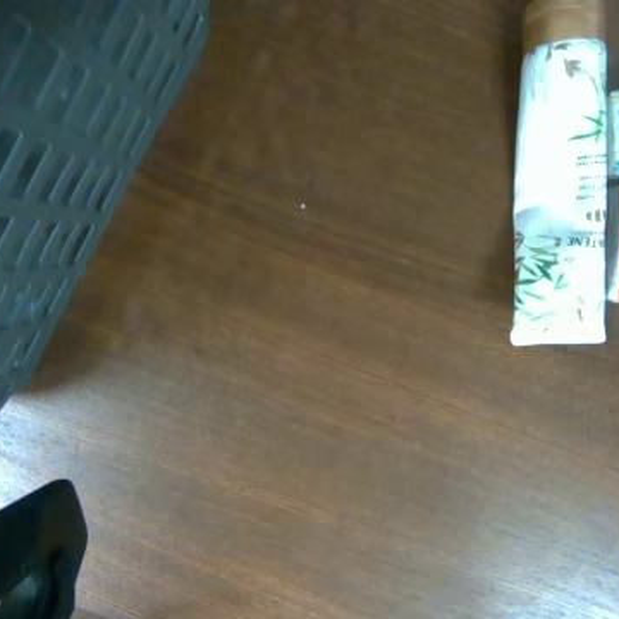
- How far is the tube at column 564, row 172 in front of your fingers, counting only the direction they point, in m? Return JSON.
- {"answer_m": 0.27}
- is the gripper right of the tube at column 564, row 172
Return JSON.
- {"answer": false}
